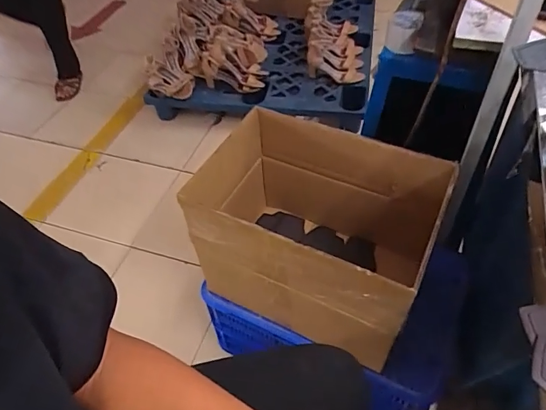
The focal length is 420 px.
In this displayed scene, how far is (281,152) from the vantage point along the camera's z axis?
1.01m

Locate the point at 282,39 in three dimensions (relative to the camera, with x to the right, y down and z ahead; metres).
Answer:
(0.047, -0.825, 2.097)

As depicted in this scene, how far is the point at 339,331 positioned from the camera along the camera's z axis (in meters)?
0.83

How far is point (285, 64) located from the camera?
6.557 feet

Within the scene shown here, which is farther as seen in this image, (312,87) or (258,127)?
(312,87)

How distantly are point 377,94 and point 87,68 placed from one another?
1.84m

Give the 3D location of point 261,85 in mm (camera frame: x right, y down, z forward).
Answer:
(-51, -530, 1864)

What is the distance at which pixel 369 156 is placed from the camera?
0.89 m

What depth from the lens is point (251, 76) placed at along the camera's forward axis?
1874mm

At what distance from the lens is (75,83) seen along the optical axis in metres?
2.24

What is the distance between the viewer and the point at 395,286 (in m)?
0.64

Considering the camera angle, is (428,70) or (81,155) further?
(81,155)

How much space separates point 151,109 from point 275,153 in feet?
3.82

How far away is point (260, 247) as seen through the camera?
0.76m

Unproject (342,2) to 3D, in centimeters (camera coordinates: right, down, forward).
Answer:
(37.7, -109.8, 228.3)

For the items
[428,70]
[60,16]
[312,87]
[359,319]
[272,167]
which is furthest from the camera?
[60,16]

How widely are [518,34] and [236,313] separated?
0.81 m

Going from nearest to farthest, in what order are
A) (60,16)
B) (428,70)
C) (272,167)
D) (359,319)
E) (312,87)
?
(359,319) < (428,70) < (272,167) < (312,87) < (60,16)

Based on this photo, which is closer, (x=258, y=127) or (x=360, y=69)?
(x=258, y=127)

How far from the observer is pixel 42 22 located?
2.16 metres

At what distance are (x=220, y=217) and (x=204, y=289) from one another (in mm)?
342

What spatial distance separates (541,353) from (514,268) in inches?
24.32

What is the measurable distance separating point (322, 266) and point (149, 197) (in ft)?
4.33
